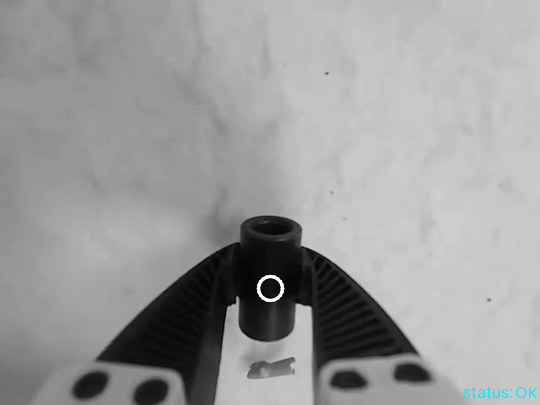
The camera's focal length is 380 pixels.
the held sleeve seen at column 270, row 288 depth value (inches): 5
